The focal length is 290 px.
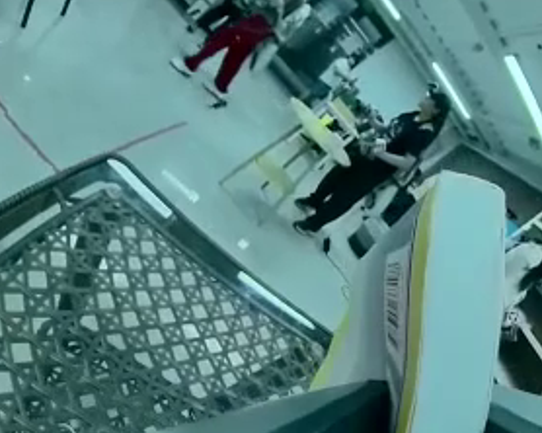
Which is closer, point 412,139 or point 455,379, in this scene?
point 455,379

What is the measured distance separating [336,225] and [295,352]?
2.78 metres

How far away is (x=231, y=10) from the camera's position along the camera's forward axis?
388.3cm

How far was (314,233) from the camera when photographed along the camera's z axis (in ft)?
9.06

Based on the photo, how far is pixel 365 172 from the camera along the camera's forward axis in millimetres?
2223

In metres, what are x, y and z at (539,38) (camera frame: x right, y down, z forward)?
(2.338, -1.874, 1.793)

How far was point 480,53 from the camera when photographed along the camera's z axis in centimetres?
308.2

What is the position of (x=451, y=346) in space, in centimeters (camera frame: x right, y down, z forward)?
(4.1, 3.2, 5.7)

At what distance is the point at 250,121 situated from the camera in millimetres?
3471

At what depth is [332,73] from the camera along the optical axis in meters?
5.12

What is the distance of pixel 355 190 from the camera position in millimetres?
2292

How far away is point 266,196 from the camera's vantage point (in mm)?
2562

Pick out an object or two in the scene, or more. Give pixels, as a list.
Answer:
- book (441, 316)

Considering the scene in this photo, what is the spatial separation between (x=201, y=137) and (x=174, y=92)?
0.53 meters

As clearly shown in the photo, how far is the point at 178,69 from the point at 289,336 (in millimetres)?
2988

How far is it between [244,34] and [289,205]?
1.68 metres

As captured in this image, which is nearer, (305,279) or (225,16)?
(305,279)

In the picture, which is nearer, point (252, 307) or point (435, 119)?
point (252, 307)
